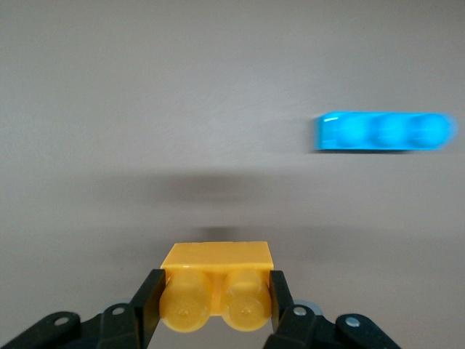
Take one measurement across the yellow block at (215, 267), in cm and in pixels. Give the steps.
Physical span ~ 4.5 cm
Edges: (215, 242), (216, 315)
Apparent span = sqrt((216 - 215)**2 + (315 - 242)**2) = 73 px
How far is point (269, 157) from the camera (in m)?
0.264
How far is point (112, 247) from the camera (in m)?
0.273
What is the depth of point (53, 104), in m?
0.256
